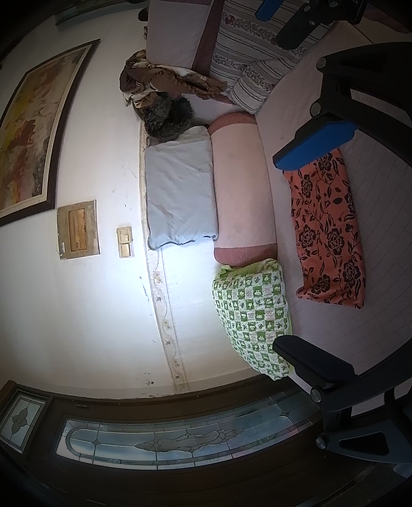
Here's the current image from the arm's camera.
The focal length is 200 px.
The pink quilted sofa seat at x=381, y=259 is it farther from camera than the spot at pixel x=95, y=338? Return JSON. {"answer": false}
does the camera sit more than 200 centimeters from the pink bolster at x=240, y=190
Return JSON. {"answer": false}
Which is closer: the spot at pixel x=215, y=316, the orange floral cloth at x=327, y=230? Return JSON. {"answer": "orange floral cloth at x=327, y=230"}
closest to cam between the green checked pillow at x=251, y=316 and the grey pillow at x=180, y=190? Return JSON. {"answer": "green checked pillow"}
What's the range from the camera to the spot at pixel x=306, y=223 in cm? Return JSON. {"answer_cm": 60.9}
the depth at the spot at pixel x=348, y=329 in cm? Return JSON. {"answer_cm": 46.5}
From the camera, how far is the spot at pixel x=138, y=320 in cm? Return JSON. {"answer_cm": 109.7}
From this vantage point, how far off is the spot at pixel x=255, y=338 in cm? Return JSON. {"answer_cm": 77.3}
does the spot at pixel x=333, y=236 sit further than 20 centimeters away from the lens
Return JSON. {"answer": true}
